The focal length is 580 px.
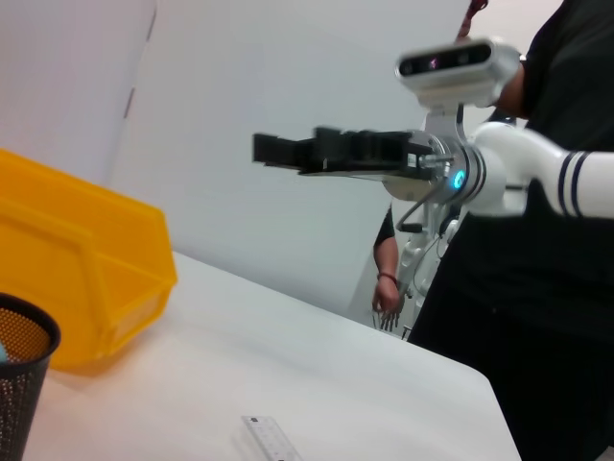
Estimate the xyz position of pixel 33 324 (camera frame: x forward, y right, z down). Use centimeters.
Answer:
(31.9, -14.5, 5.0)

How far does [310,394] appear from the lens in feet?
1.831

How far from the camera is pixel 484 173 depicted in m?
0.424

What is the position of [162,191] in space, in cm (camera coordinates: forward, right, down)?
(83.9, -19.7, -5.9)

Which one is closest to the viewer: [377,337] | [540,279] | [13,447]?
[13,447]

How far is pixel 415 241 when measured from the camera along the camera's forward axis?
2344 mm

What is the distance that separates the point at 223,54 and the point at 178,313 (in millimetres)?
370

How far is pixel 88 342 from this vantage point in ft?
1.432

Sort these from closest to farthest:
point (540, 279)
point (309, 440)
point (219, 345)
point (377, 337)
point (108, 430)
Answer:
1. point (108, 430)
2. point (309, 440)
3. point (219, 345)
4. point (377, 337)
5. point (540, 279)

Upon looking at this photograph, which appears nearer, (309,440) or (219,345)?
(309,440)

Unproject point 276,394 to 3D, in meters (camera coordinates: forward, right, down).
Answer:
(0.536, -0.022, 0.148)

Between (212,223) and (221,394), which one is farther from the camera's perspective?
(212,223)

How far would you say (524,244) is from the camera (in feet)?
3.071

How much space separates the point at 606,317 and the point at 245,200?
0.578 metres

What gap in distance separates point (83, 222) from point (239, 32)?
0.375 m

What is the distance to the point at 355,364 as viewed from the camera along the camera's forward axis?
663 mm

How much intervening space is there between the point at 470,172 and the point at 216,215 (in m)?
0.494

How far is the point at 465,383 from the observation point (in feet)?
2.398

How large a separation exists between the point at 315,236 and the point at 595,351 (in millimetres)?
489

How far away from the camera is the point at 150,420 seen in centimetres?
43.4

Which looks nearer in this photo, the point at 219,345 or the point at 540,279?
the point at 219,345

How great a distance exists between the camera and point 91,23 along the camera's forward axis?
0.657 m

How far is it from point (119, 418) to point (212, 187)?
45.6 centimetres
